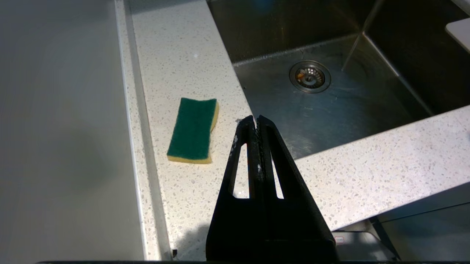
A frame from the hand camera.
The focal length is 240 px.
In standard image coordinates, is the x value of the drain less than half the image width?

no

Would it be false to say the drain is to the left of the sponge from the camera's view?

yes

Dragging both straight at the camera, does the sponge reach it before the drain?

yes

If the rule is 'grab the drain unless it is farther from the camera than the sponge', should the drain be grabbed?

no

